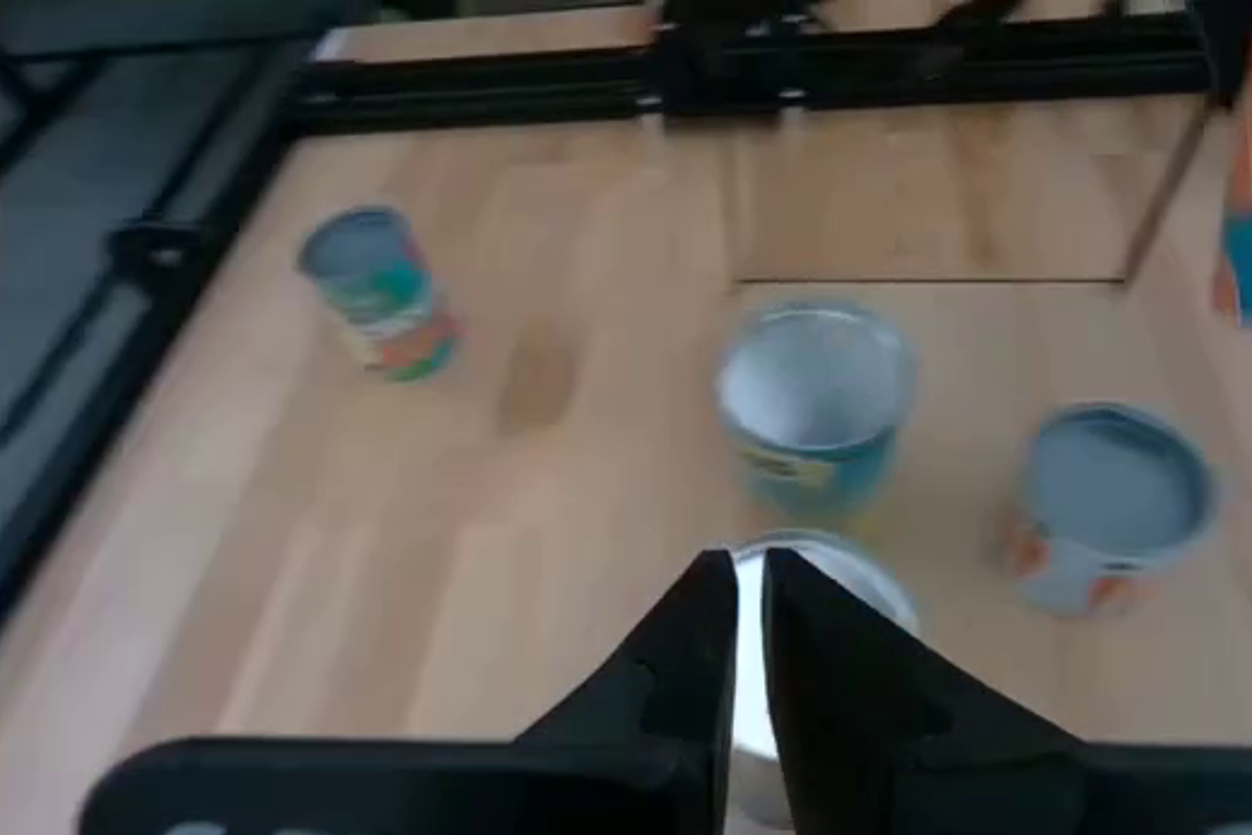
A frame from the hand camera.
Question: If a flash went off at the camera, which object would its light reach last, the silver-topped can located at [360, 254] or the soup can located at [1115, 498]?
Answer: the silver-topped can

Question: If this photo were rotated a full 360 degrees, would the soup can located at [1115, 498] end up to the left or right of the silver-topped can located at [360, 254]?
Answer: right

Question: If a depth map placed the soup can located at [1115, 498] at the distance where the silver-topped can located at [360, 254] really is, would the mapped distance for the soup can located at [1115, 498] be too high or too low?
Answer: too high

Question: If someone pokes the left side of the silver-topped can located at [360, 254] from the camera's perspective, does it slide closer or farther with respect to the soup can located at [1115, 498]?
Answer: closer

